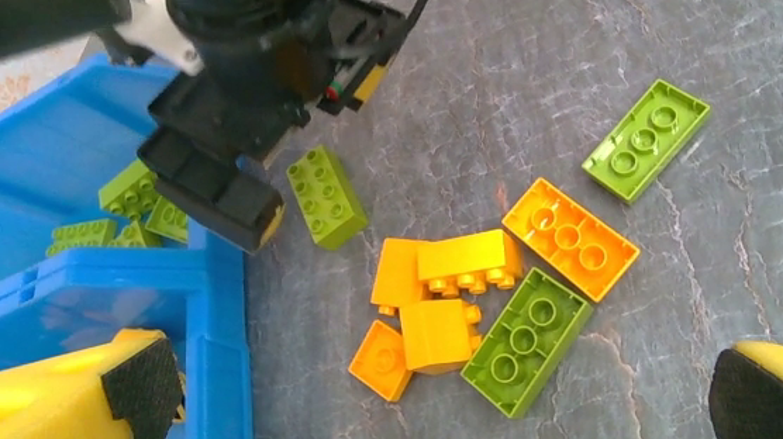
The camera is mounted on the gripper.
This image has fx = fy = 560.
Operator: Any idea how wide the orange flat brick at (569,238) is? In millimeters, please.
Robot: 32mm.
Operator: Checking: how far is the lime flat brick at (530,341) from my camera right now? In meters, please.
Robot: 0.272m.
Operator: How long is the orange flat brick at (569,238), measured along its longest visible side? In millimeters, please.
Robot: 63mm.
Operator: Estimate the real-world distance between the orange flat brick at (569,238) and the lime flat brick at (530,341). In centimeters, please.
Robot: 5.4cm.
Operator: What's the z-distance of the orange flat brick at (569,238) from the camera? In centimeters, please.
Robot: 27.6cm.
